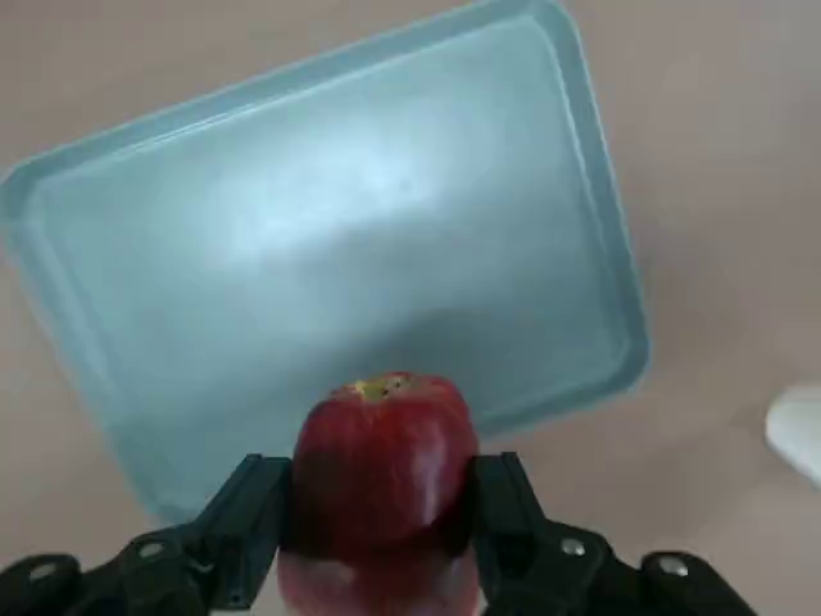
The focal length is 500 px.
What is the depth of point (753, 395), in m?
0.345
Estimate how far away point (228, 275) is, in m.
0.310
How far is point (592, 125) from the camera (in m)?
0.300
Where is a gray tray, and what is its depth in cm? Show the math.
Position in the image: (394, 202)
Edges: (64, 362), (612, 177)
Size in pixels = sqrt((612 - 64)^2 + (362 - 177)^2) = 578 px
True size ≈ 36.7 cm
Distance from the camera = focal length * true size / size in pixels = 500 * 36.7 / 578 = 31.7 cm
